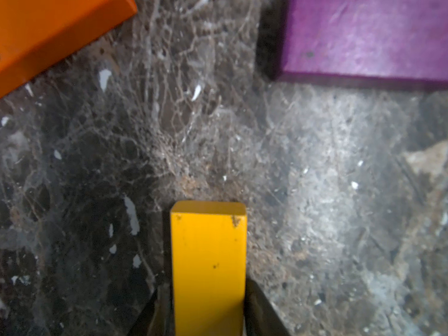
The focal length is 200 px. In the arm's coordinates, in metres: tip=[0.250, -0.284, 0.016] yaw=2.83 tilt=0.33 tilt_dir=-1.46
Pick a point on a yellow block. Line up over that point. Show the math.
Yellow block: pixel (207, 266)
Where the gripper would land: (204, 290)
Gap right in the image ≈ 0.003 m
Gap up in the image ≈ 0.020 m
Image right, in the arm's axes = (cos(yaw), sin(yaw)) = (cos(2.83), sin(2.83)) = (-0.952, 0.307)
Image up, in the arm's axes = (-sin(yaw), cos(yaw)) = (-0.307, -0.952)
Move = gap right · image right + gap up · image up = 0.003 · (-0.952, 0.307) + 0.020 · (-0.307, -0.952) = (-0.009, -0.018) m
New position = tip + move = (0.250, -0.284) + (-0.009, -0.018) = (0.241, -0.302) m
Length of the move = √((-0.009)² + (-0.018)²) = 0.02012 m
Already lined up (within 0.02 m)? 0.02012 ≥ 0.02, so no
